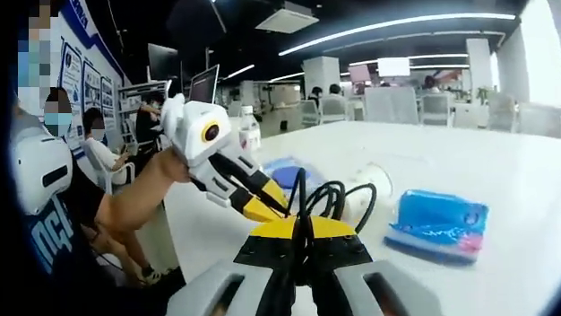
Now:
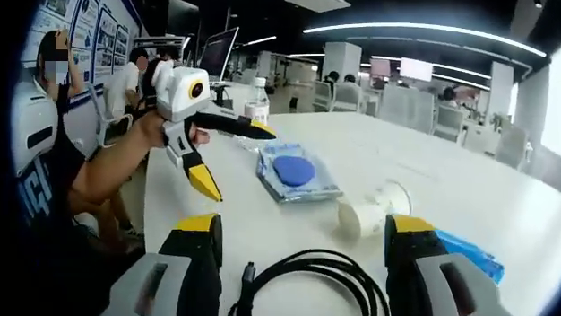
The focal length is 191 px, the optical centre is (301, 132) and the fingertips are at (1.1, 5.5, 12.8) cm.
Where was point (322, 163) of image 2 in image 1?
[315, 167]
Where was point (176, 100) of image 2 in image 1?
[189, 145]
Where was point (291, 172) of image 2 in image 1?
[288, 179]
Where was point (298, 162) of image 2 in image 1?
[293, 170]
